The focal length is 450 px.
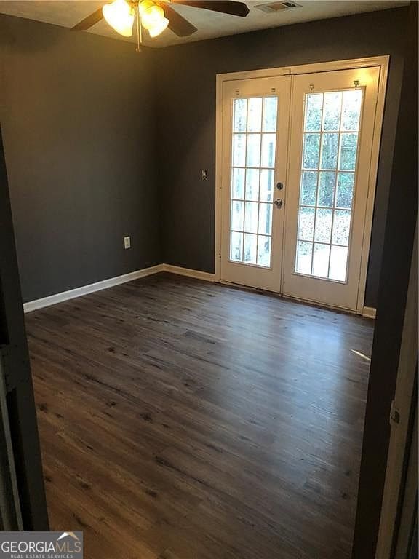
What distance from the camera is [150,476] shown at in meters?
2.15

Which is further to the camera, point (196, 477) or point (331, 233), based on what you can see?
point (331, 233)

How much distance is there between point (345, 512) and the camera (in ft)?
6.40

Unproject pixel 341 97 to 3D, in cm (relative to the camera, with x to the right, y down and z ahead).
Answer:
(111, -153, 383)

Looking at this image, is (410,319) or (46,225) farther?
(46,225)

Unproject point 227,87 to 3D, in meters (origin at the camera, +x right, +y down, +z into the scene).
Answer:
(0.17, -1.88, 4.46)

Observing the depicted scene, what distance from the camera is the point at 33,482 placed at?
1.27 metres

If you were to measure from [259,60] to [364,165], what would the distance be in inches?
55.9

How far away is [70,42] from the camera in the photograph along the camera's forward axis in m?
4.05

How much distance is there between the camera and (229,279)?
4.98 m

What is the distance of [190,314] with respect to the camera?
13.6 ft

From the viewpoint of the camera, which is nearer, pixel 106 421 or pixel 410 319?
pixel 410 319

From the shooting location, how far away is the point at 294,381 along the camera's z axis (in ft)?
9.84

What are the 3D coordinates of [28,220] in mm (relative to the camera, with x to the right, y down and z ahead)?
(-1618, -528, 4051)

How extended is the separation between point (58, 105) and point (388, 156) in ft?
9.53

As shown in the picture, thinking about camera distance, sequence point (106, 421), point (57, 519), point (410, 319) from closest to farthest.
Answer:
point (410, 319)
point (57, 519)
point (106, 421)

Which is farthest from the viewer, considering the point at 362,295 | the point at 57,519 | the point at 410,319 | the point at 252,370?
the point at 362,295

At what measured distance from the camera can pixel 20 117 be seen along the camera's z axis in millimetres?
3838

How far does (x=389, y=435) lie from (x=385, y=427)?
30 mm

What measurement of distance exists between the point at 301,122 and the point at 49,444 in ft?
10.8

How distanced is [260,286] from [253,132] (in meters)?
1.54

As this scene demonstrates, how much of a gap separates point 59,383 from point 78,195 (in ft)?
7.02

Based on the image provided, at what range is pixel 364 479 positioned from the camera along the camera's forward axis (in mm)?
1398
